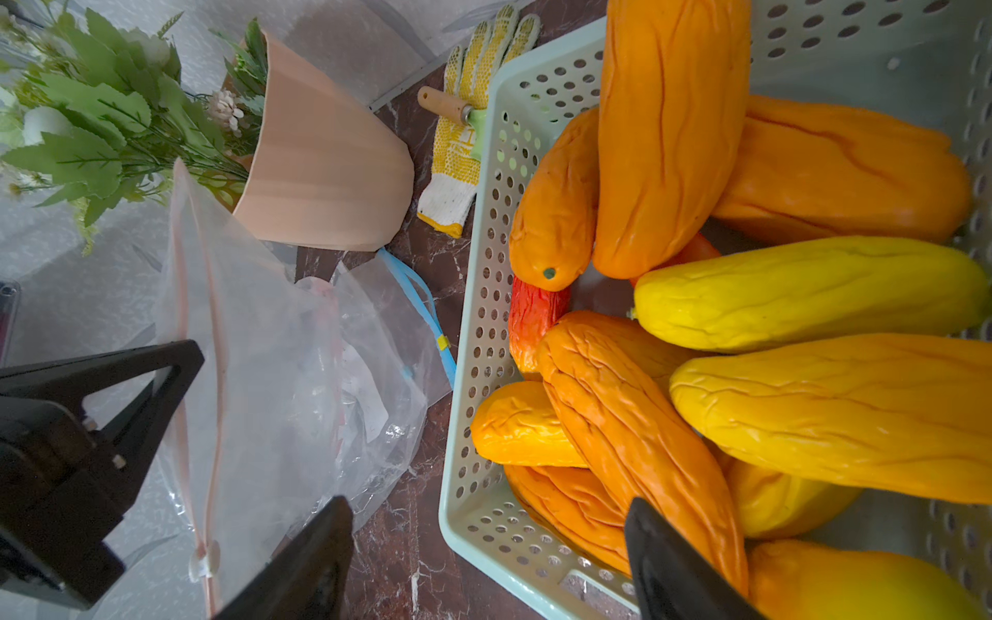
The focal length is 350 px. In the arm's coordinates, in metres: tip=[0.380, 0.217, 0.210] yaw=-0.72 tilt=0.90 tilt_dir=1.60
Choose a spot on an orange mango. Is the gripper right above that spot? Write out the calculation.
Orange mango: pixel (633, 429)
Spot straight below the gripper: (623, 446)
Error right in the picture ≈ 0.005 m
Error up in the picture ≈ 0.008 m
Picture right, in the arm's axes = (cos(yaw), sin(yaw)) = (cos(-0.72), sin(-0.72)) = (0.752, -0.659)
Picture up, in the arm's axes = (-sin(yaw), cos(yaw)) = (0.659, 0.752)
Move = error right * picture right + error up * picture up = 0.005 * (0.752, -0.659) + 0.008 * (0.659, 0.752) = (0.009, 0.003) m
Target = tip + move = (0.380, 0.217) + (0.009, 0.003) = (0.389, 0.220) m
Distance to move = sqrt(0.009^2 + 0.003^2) = 0.009 m
Lined up (within 0.02 m)? 0.009 < 0.02, so yes
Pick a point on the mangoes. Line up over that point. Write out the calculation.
Mangoes: pixel (805, 289)
Spot straight below the gripper: (623, 446)
Error right in the picture ≈ 0.075 m
Error up in the picture ≈ 0.067 m
Picture right, in the arm's axes = (cos(yaw), sin(yaw)) = (cos(-0.72), sin(-0.72)) = (0.752, -0.659)
Picture up, in the arm's axes = (-sin(yaw), cos(yaw)) = (0.659, 0.752)
Move = error right * picture right + error up * picture up = 0.075 * (0.752, -0.659) + 0.067 * (0.659, 0.752) = (0.101, 0.001) m
Target = tip + move = (0.380, 0.217) + (0.101, 0.001) = (0.481, 0.218) m
Distance to move = sqrt(0.101^2 + 0.001^2) = 0.101 m
Already lined up (within 0.02 m)? 0.101 >= 0.02, so no
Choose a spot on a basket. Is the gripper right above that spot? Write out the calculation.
Basket: pixel (473, 349)
Spot straight below the gripper: (623, 446)
Error right in the picture ≈ -0.120 m
Error up in the picture ≈ 0.049 m
Picture right, in the arm's axes = (cos(yaw), sin(yaw)) = (cos(-0.72), sin(-0.72)) = (0.752, -0.659)
Picture up, in the arm's axes = (-sin(yaw), cos(yaw)) = (0.659, 0.752)
Move = error right * picture right + error up * picture up = -0.120 * (0.752, -0.659) + 0.049 * (0.659, 0.752) = (-0.058, 0.116) m
Target = tip + move = (0.380, 0.217) + (-0.058, 0.116) = (0.322, 0.333) m
Distance to move = sqrt((-0.058)^2 + 0.116^2) = 0.130 m
Lined up (within 0.02 m)? 0.130 >= 0.02, so no
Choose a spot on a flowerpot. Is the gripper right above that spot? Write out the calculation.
Flowerpot: pixel (322, 176)
Spot straight below the gripper: (623, 446)
Error right in the picture ≈ -0.274 m
Error up in the picture ≈ 0.213 m
Picture right, in the arm's axes = (cos(yaw), sin(yaw)) = (cos(-0.72), sin(-0.72)) = (0.752, -0.659)
Picture up, in the arm's axes = (-sin(yaw), cos(yaw)) = (0.659, 0.752)
Move = error right * picture right + error up * picture up = -0.274 * (0.752, -0.659) + 0.213 * (0.659, 0.752) = (-0.066, 0.341) m
Target = tip + move = (0.380, 0.217) + (-0.066, 0.341) = (0.314, 0.558) m
Distance to move = sqrt((-0.066)^2 + 0.341^2) = 0.347 m
Lined up (within 0.02 m)? 0.347 >= 0.02, so no
